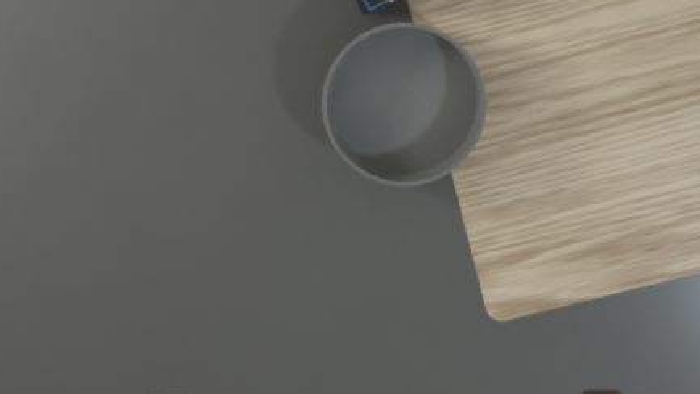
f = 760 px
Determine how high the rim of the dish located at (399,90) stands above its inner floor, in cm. 2 cm
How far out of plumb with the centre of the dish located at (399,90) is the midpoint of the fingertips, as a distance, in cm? 2 cm
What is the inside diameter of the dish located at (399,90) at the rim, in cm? 10 cm
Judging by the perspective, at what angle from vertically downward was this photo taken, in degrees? 15 degrees
